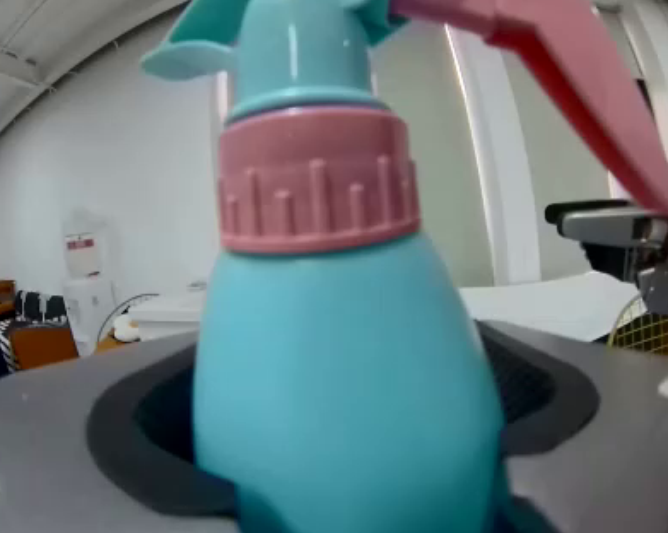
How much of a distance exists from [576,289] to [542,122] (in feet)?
3.35

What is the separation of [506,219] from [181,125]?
6.554 ft

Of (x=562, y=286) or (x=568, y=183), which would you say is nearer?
(x=562, y=286)

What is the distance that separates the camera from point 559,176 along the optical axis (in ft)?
3.88

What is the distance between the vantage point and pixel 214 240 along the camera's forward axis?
4.726 ft

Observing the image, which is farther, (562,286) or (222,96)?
(222,96)

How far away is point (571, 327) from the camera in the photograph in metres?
0.60

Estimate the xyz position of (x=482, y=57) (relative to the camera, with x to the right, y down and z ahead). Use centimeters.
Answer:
(85.3, -113.7, 100.4)

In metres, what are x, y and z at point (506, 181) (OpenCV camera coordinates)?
(0.914, -0.407, 1.143)

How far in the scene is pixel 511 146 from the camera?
109.6 cm

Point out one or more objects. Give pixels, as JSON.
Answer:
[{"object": "bottle", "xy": [344, 434]}]

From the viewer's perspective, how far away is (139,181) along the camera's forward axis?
1459 millimetres

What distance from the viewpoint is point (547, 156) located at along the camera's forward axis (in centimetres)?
116.4

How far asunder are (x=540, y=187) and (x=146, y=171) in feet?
8.24

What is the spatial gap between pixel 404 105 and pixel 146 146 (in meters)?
1.73

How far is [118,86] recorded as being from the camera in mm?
1350

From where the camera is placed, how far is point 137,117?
1371 mm
